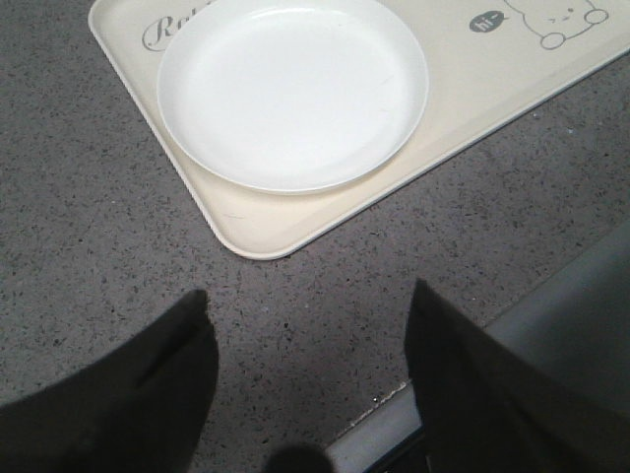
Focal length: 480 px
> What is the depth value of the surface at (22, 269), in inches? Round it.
Roughly 12 in from the viewpoint.
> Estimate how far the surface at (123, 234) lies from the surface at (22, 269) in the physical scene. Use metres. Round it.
Looks like 0.06 m.
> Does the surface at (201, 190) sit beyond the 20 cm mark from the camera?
Yes
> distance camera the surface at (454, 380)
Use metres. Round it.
I'd estimate 0.09 m.
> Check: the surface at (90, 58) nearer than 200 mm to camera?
No
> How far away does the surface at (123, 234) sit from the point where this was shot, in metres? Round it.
It's 0.30 m away.
